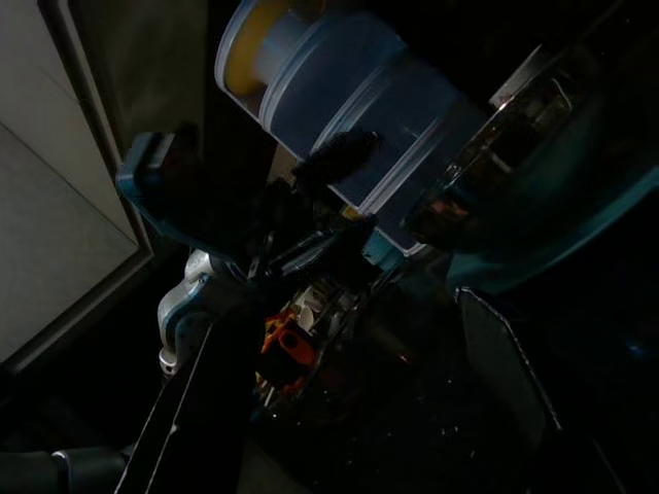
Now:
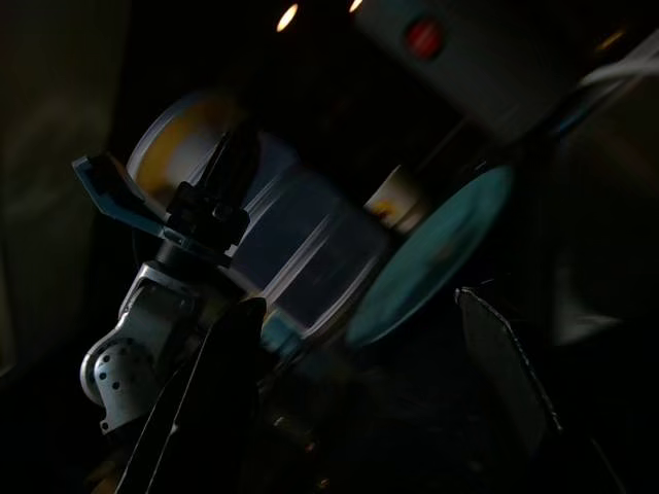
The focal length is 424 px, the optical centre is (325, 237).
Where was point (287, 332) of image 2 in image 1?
[388, 248]
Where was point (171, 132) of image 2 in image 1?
[257, 20]
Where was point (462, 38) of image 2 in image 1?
out of view
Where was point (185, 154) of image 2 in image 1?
[274, 47]
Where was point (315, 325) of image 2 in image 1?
[417, 244]
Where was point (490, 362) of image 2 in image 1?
on the gripper
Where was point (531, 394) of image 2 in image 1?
on the gripper
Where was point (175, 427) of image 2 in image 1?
on the gripper
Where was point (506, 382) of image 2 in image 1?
on the gripper
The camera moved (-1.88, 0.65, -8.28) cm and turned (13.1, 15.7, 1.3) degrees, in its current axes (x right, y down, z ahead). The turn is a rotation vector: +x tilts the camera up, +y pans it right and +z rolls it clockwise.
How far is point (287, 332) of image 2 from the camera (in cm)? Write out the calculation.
In image 1: (388, 248)
Lens distortion: small
Corrected for the turn = (388, 248) rotated by (-13.1, -15.7, -1.3) degrees = (272, 348)
Shift in y = 348 - 332 = 16 px
Pixels from centre = 348 - 237 = 111 px
Depth = (focal length * move down - pixels from centre * move ahead) / shift = (424 * 0.65 - 111 * (-8.28)) / 16 = (275.6 - (-919.08)) / 16 = 1194.68 / 16 = 74.7 cm
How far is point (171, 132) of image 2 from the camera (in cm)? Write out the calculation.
In image 1: (257, 20)
Lens distortion: small
Corrected for the turn = (257, 20) rotated by (-13.1, -15.7, -1.3) degrees = (137, 122)
Shift in x = 137 - 171 = -34 px
Pixels from centre = 137 - 325 = -188 px
Depth = (focal length * move right - pixels from centre * move ahead) / shift = (424 * (-1.88) - (-188) * (-8.28)) / (-34) = (-797.12 - 1556.64) / (-34) = -2353.76 / (-34) = 69.2 cm
